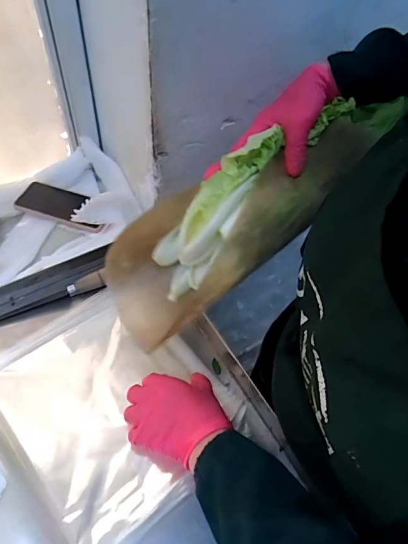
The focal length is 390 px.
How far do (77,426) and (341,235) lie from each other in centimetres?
38.4

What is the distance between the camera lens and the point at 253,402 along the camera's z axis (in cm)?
51.9

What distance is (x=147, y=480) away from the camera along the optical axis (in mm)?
447

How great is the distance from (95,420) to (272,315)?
2.630 ft

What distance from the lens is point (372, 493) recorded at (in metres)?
0.240

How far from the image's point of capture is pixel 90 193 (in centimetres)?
74.0

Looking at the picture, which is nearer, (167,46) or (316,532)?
(316,532)

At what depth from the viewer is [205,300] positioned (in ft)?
1.380

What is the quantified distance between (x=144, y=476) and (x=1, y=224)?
49.8 cm

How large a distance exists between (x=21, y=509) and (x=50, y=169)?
0.548 meters

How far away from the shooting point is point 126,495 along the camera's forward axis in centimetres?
43.6

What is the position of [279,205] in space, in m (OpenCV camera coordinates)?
(0.083, -0.073, 0.428)

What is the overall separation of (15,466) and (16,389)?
0.285 ft

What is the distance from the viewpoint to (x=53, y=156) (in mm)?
743

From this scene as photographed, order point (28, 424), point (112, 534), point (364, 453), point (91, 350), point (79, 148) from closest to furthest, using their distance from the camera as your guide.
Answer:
point (364, 453) → point (112, 534) → point (28, 424) → point (91, 350) → point (79, 148)

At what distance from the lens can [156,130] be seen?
48.6 cm

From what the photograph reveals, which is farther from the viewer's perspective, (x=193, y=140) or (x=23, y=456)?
(x=193, y=140)

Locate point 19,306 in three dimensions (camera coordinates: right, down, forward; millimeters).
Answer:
(-271, 51, 574)

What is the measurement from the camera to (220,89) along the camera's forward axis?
491mm

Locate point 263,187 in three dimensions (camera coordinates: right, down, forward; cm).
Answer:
(6.5, -9.3, 43.0)

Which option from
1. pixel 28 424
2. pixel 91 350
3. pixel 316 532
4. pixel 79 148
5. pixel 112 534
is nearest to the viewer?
pixel 316 532

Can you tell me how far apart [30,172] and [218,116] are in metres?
0.408
